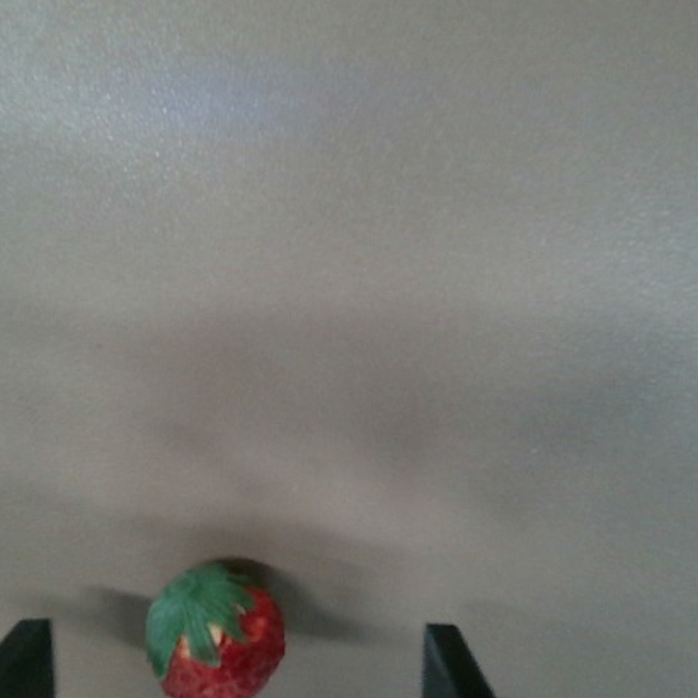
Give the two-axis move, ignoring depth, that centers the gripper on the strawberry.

Getting the TCP in line with the strawberry takes 0.6 cm left and 1.2 cm up.

